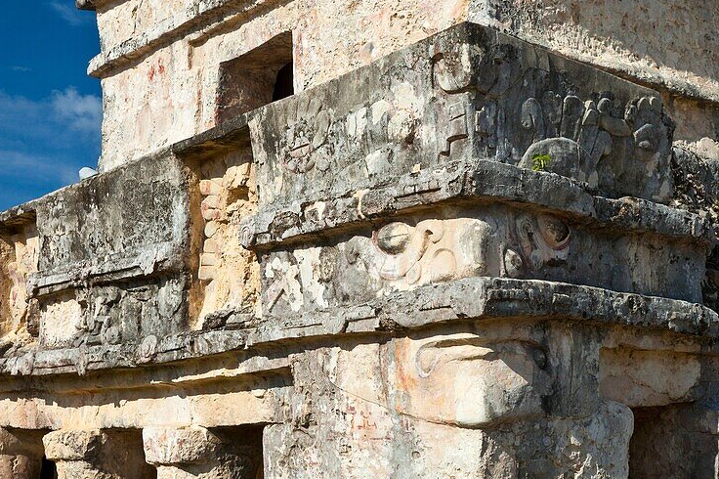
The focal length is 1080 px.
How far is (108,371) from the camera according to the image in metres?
5.35

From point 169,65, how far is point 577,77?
5470 millimetres

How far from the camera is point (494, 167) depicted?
3.55 metres

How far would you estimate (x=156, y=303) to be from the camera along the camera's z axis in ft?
16.8

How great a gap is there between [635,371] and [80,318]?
288 cm

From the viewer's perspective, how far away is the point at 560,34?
259 inches

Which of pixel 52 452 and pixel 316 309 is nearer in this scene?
pixel 316 309

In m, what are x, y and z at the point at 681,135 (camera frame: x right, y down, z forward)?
(2.18, -0.70, 7.30)

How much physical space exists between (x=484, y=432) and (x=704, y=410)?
4.51 ft

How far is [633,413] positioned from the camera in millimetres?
4546

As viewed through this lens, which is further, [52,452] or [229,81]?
[229,81]

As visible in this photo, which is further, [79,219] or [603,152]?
[79,219]

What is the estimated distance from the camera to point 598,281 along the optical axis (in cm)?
396

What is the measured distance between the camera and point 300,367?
4237 mm

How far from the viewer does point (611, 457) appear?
12.7ft

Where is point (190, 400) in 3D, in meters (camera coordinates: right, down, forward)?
(-0.79, 0.75, 5.00)

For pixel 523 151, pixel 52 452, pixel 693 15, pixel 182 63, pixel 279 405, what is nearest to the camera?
pixel 523 151

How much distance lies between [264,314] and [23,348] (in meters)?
2.23

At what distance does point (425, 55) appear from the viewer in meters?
3.82

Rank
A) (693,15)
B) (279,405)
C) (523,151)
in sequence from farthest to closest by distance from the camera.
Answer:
1. (693,15)
2. (279,405)
3. (523,151)

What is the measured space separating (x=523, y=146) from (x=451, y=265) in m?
0.53

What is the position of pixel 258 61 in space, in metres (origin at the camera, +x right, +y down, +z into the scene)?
(-0.79, -1.39, 8.44)

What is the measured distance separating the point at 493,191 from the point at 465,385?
2.12 ft
